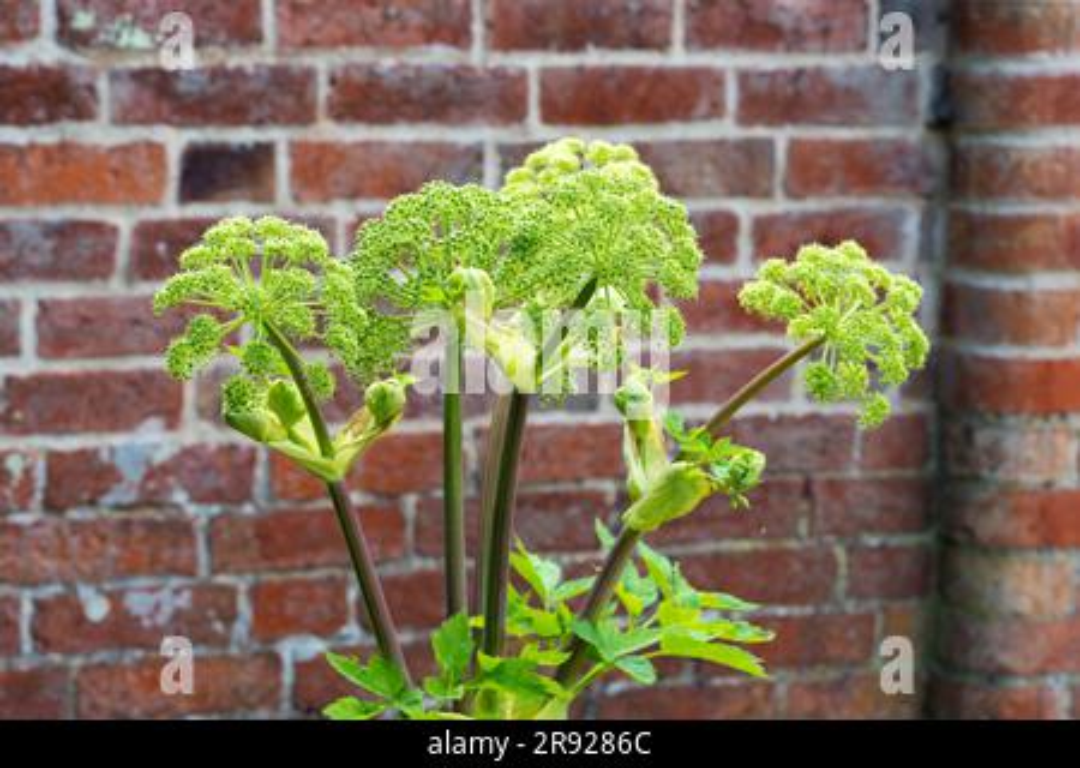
Work out how far the thick green stem located at x=507, y=493 is from the camera's viewpoint. Use m. Answer in JSON.
Answer:
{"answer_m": 2.09}
Tell me the distance between the camera and the angelica plant located at x=502, y=320. Use m. Answer in JSON.
Answer:
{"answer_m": 2.19}
Which is closer: the red brick located at x=150, y=476, the green flower umbel located at x=277, y=318? Answer in JSON.
Answer:
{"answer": "green flower umbel"}
What distance separates the green flower head located at x=601, y=229 from the camera, in m? Answer in JSON.
Answer:
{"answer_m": 2.00}
Out of the point at x=70, y=454 and the green leaf located at x=711, y=654, which one is the farther away? Answer in JSON.
Answer:
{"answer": "point at x=70, y=454"}
Can you estimate how far the red brick located at x=150, y=476 is from the green flower umbel located at x=277, y=318, in m? Answer in JSON.
Answer:
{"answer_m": 1.39}
